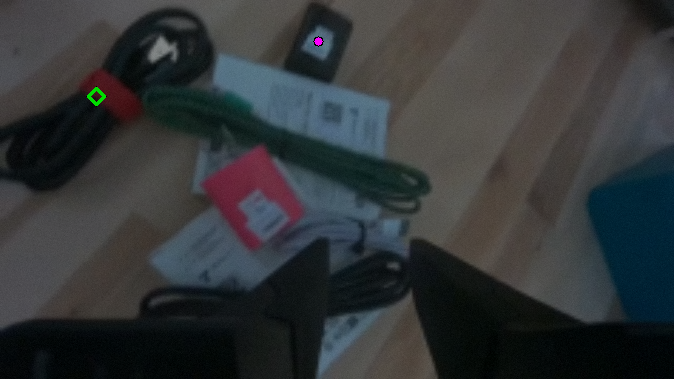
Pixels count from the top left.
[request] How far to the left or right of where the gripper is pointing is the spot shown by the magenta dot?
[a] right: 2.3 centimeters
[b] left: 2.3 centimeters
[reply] b
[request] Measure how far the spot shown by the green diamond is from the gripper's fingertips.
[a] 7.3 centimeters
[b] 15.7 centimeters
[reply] b
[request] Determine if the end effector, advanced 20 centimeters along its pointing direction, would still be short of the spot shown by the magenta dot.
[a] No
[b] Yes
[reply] a
